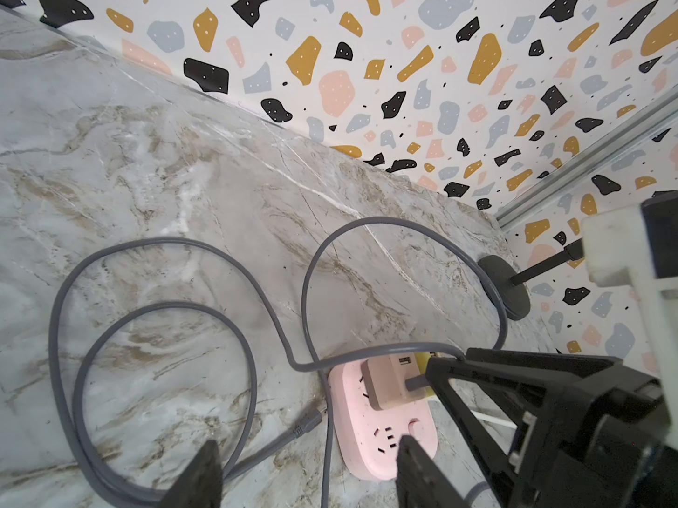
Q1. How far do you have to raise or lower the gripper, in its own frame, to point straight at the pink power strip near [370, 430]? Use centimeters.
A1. Down 13.9 centimeters

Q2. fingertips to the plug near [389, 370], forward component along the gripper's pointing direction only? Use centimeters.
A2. Approx. 13.4 centimeters

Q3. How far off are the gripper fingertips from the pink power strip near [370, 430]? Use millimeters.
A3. Approx. 190 millimeters

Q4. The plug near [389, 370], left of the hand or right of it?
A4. Right

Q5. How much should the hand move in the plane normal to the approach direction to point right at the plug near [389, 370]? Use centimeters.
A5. Right 6.7 centimeters; down 9.2 centimeters

